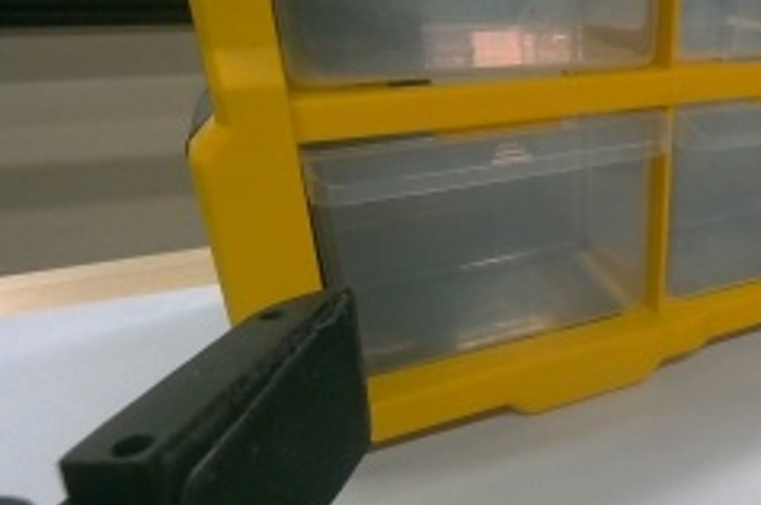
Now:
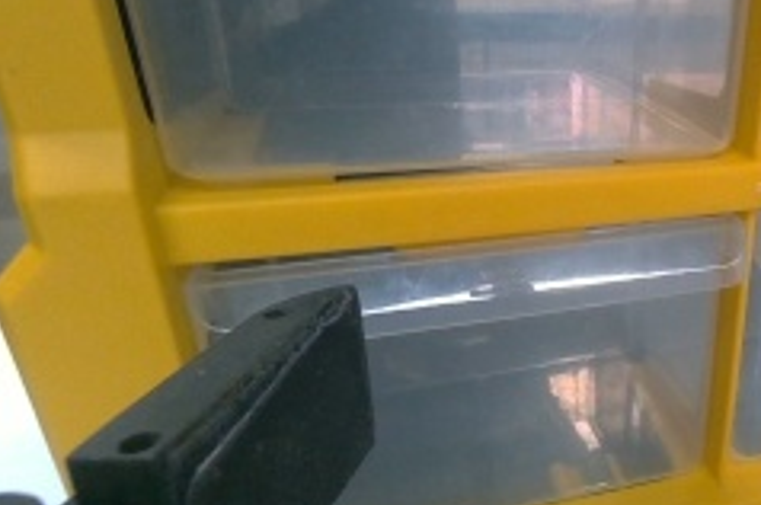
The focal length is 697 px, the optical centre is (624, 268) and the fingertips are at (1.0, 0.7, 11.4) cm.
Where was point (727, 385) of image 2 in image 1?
[659, 240]
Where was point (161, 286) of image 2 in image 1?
[297, 154]
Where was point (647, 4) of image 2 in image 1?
out of view
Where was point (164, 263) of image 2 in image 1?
[297, 140]
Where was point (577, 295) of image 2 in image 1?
[555, 163]
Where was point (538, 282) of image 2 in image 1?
[528, 155]
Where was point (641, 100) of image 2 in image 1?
[580, 38]
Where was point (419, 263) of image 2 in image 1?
[448, 144]
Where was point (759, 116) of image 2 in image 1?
[671, 40]
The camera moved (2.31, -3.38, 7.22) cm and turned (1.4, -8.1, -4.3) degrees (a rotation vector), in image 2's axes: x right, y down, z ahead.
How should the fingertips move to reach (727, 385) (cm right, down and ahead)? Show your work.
Match in image 1: (659, 240)
Lens distortion: small
Corrected for the turn = (659, 240) rotated by (-1.4, 8.1, 4.3) degrees = (760, 263)
Parallax in y = 263 - 385 = -122 px
Pixels from centre = 263 - 268 = -5 px
Depth = (focal length · move down - pixels from centre · move ahead) / parallax = (697 · (-3.38) - (-5) · 7.22) / (-122) = (-2355.86 - (-36.1)) / (-122) = -2319.76 / (-122) = 19.0 cm
Right of the camera = (x - centre x) · depth / focal length = (727 - 624) · 19.0 / 697 = 2.8 cm
Down from the camera = (y - centre y) · depth / focal length = (385 - 268) · 19.0 / 697 = 3.2 cm
From the fingertips = (right, down, depth) - fingertips = (2.8, 3.2, 19.0) - (1.0, 0.7, 11.4) = (1.8, 2.5, 7.6) cm
Would closing now pinch that exact spot? no
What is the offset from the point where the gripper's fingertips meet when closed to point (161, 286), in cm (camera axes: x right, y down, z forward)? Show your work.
Match in image 1: (297, 154)
Lens distortion: small
Corrected for the turn = (297, 154) rotated by (-1.4, 8.1, 4.3) degrees = (419, 158)
Parallax in x = 419 - 161 = 258 px
Pixels from centre = 419 - 624 = -205 px
Depth = (focal length · move right - pixels from centre · move ahead) / parallax = (697 · 2.31 - (-205) · 7.22) / 258 = (1610.07 - (-1480.1)) / 258 = 3090.17 / 258 = 12.0 cm
Right of the camera = (x - centre x) · depth / focal length = (161 - 624) · 12.0 / 697 = -8.0 cm
Down from the camera = (y - centre y) · depth / focal length = (286 - 268) · 12.0 / 697 = 0.3 cm
From the fingertips = (right, down, depth) - fingertips = (-8.0, 0.3, 12.0) - (1.0, 0.7, 11.4) = (-9.0, -0.4, 0.6) cm
Would closing now pinch that exact spot? no
